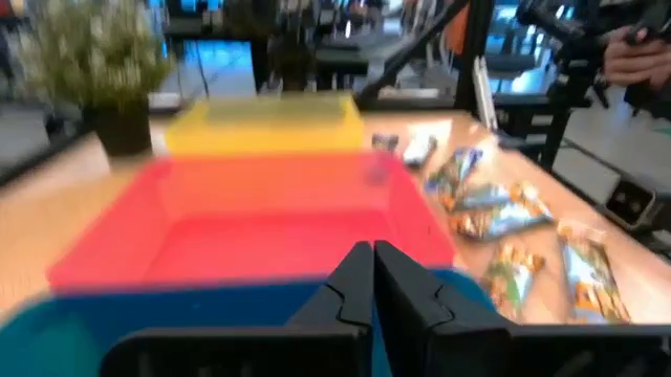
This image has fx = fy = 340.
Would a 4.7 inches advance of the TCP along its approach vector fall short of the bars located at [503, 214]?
yes
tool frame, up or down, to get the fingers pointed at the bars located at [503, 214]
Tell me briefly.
Move down.
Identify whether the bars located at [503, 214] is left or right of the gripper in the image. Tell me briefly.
Confirmed: right.
